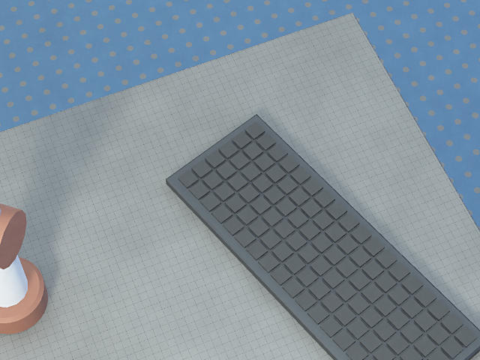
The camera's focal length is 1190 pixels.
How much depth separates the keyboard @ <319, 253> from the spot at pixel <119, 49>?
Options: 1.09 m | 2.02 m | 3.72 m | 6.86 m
1.09 m

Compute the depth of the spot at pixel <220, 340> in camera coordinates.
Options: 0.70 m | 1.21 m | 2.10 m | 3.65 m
1.21 m

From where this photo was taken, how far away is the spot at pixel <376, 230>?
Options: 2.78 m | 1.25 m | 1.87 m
1.25 m

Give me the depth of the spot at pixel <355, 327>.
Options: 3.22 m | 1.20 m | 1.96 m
1.20 m

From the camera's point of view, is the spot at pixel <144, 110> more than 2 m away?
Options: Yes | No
No

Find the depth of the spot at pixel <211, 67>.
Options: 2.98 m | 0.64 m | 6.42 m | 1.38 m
1.38 m

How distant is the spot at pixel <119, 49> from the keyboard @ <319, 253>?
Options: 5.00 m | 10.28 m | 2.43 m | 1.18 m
1.18 m

